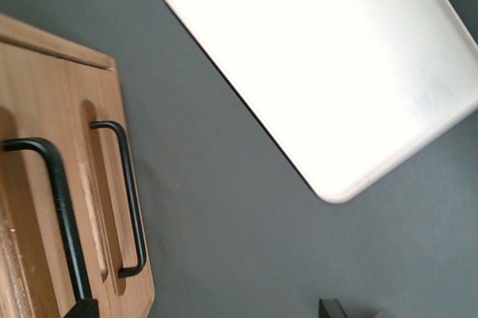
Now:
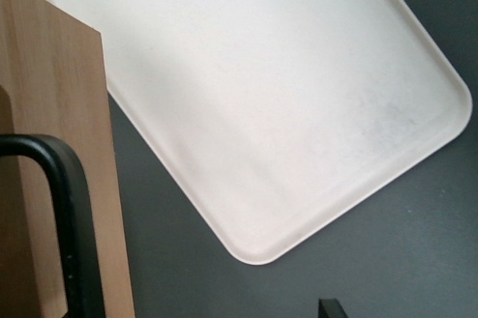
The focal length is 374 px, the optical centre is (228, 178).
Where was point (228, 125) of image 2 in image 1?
[314, 96]
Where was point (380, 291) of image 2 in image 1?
[423, 216]
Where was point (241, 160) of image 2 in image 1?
[323, 123]
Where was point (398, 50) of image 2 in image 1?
[442, 38]
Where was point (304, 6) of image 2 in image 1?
[374, 4]
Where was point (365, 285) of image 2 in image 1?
[412, 213]
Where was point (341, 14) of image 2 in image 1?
[402, 10]
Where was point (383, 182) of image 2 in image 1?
[428, 136]
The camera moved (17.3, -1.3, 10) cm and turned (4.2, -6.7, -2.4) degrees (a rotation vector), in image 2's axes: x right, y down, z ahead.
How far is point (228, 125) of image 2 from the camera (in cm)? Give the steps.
In image 1: (314, 96)
Lens distortion: small
Without the rotation = (314, 96) rotated by (-4.2, 6.7, 2.4) degrees = (363, 127)
Parallax in x = 363 − 228 = 135 px
Pixels from centre = 363 − 228 = 135 px
Depth = (focal length × move right − pixels from centre × move ahead) ÷ parallax = (374 × 17.3 − 135 × 10) ÷ 135 = (6470.2 − 1350) ÷ 135 = 5120.2 ÷ 135 = 37.9 cm
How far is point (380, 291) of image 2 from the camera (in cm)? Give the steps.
In image 1: (423, 216)
Lens distortion: small
Without the rotation = (423, 216) rotated by (-4.2, 6.7, 2.4) degrees = (483, 258)
Parallax in x = 483 − 380 = 103 px
Pixels from centre = 483 − 228 = 255 px
Depth = (focal length × move right − pixels from centre × move ahead) ÷ parallax = (374 × 17.3 − 255 × 10) ÷ 103 = (6470.2 − 2550) ÷ 103 = 3920.2 ÷ 103 = 38.1 cm
